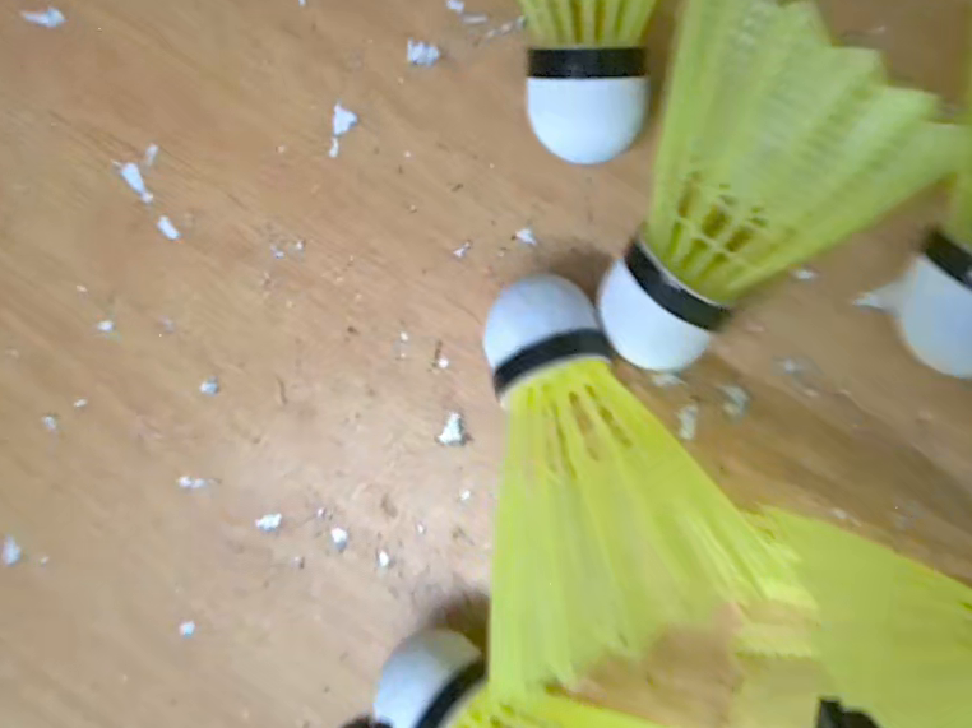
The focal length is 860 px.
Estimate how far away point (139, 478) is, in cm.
22.0
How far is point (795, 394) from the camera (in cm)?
19.2
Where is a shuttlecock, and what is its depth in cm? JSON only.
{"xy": [800, 148], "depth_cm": 16.6}
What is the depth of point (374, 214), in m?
0.21
